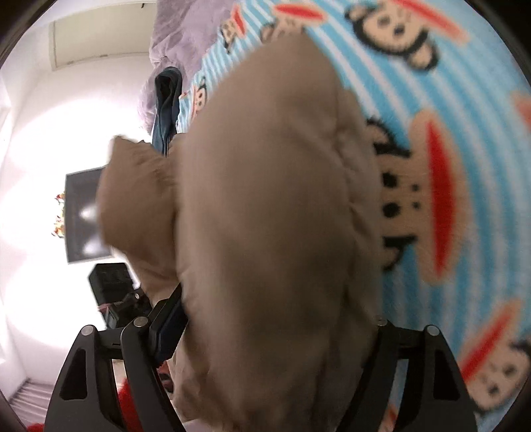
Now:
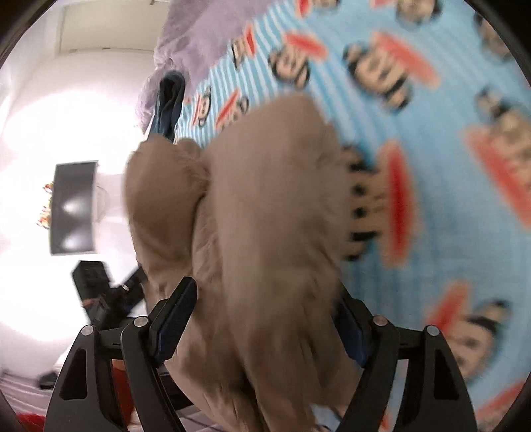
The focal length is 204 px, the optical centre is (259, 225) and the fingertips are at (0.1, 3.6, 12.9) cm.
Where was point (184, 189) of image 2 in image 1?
[154, 198]
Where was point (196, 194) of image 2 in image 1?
[171, 202]
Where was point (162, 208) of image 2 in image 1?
[134, 226]
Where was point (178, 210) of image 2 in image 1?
[153, 225]
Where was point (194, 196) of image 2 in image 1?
[170, 204]
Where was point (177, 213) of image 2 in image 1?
[153, 229]
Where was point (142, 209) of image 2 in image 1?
[112, 231]
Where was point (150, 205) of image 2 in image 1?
[120, 226]
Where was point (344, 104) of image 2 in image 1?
[357, 70]
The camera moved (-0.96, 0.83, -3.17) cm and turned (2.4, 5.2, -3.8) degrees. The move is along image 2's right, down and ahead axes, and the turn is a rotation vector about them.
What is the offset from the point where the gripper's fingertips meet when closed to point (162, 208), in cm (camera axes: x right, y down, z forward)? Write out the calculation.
Match in image 1: (134, 226)
Lens distortion: too large to triangulate
Depth by eye ≈ 13.3 cm
Right of the camera ≈ -6.9 cm
Down from the camera ≈ -1.2 cm
From the fingertips = (right, down, depth) - fingertips = (-6.9, -1.2, 13.3) - (0.1, 3.6, 12.9) = (-7.0, -4.8, 0.4) cm
Is that point where the fingertips would close? no
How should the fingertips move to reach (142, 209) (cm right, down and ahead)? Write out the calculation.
Match in image 1: (112, 231)
Lens distortion: too large to triangulate
Depth by eye ≈ 12.9 cm
Right of the camera ≈ -8.4 cm
Down from the camera ≈ -1.2 cm
From the fingertips = (right, down, depth) - fingertips = (-8.4, -1.2, 12.9) - (0.1, 3.6, 12.9) = (-8.5, -4.8, 0.0) cm
Is that point where the fingertips would close? no
